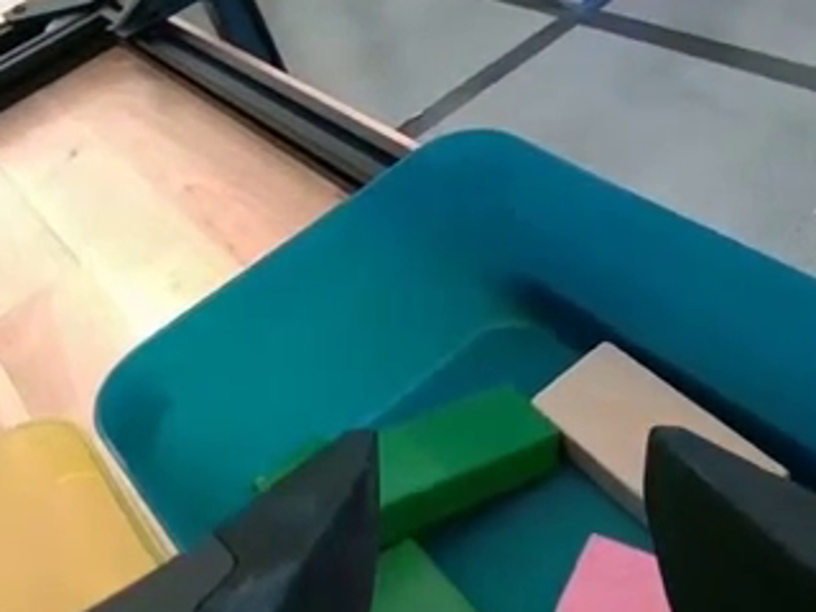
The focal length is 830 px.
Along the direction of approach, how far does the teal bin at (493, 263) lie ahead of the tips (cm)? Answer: It's 14.8 cm.
